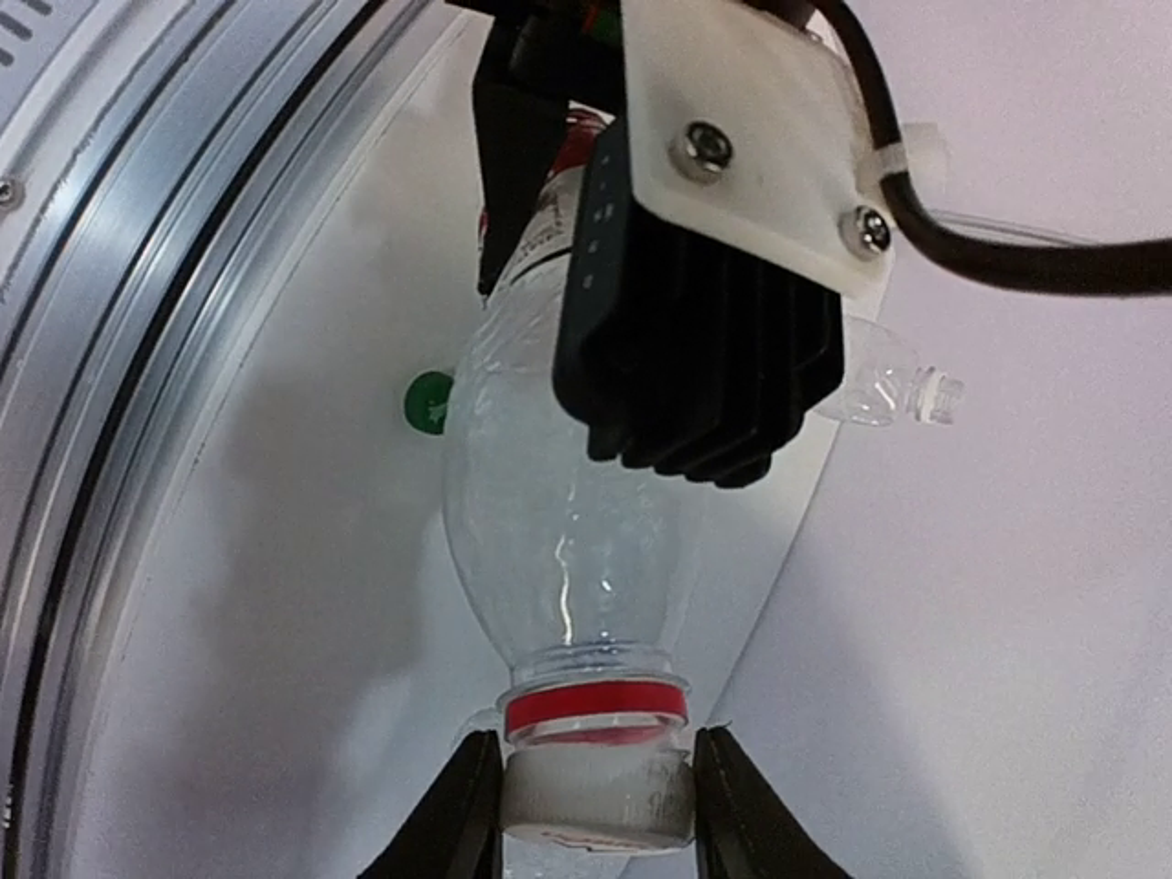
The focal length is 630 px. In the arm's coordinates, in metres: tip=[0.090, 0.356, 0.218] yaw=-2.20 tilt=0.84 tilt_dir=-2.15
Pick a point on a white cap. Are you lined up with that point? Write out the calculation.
White cap: at (599, 797)
Going straight down, the gripper lands at: (596, 759)
Error right in the picture ≈ -0.008 m
Error up in the picture ≈ 0.006 m (as if seen from straight overhead; perspective puts the point's pixel below the landing spot)
Picture right, in the arm's axes = (cos(yaw), sin(yaw)) = (cos(-2.20), sin(-2.20)) = (-0.589, -0.808)
Picture up, in the arm's axes = (-sin(yaw), cos(yaw)) = (0.808, -0.589)
Move = error right × picture right + error up × picture up = -0.008 × (-0.589, -0.808) + 0.006 × (0.808, -0.589) = (0.010, 0.003) m
Target = tip + move = (0.090, 0.356) + (0.010, 0.003) = (0.100, 0.359) m
Length of the move = √(0.010² + 0.003²) = 0.010 m
Lined up (within 0.02 m)? 0.010 < 0.02, so yes
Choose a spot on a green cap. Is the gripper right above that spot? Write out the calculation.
Green cap: at (425, 403)
Going straight down, the gripper lands at: (596, 759)
Error right in the picture ≈ 0.104 m (as if seen from straight overhead; perspective puts the point's pixel left of the landing spot)
Error up in the picture ≈ -0.010 m (as if seen from straight overhead; perspective puts the point's pixel above the landing spot)
Picture right, in the arm's axes = (cos(yaw), sin(yaw)) = (cos(-2.20), sin(-2.20)) = (-0.589, -0.808)
Picture up, in the arm's axes = (-sin(yaw), cos(yaw)) = (0.808, -0.589)
Move = error right × picture right + error up × picture up = 0.104 × (-0.589, -0.808) + (-0.010) × (0.808, -0.589) = (-0.069, -0.078) m
Target = tip + move = (0.090, 0.356) + (-0.069, -0.078) = (0.021, 0.278) m
Length of the move = √((-0.069)² + (-0.078)²) = 0.104 m
Lined up (within 0.02 m)? 0.104 ≥ 0.02, so no
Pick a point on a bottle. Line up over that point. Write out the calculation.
Bottle: at (885, 389)
Going straight down, the gripper lands at: (596, 759)
Error right in the picture ≈ 0.292 m
Error up in the picture ≈ -0.019 m (as if seen from straight overhead; perspective puts the point's pixel above the landing spot)
Picture right, in the arm's axes = (cos(yaw), sin(yaw)) = (cos(-2.20), sin(-2.20)) = (-0.589, -0.808)
Picture up, in the arm's axes = (-sin(yaw), cos(yaw)) = (0.808, -0.589)
Move = error right × picture right + error up × picture up = 0.292 × (-0.589, -0.808) + (-0.019) × (0.808, -0.589) = (-0.187, -0.225) m
Target = tip + move = (0.090, 0.356) + (-0.187, -0.225) = (-0.097, 0.131) m
Length of the move = √((-0.187)² + (-0.225)²) = 0.293 m
Already lined up (within 0.02 m)? 0.293 ≥ 0.02, so no
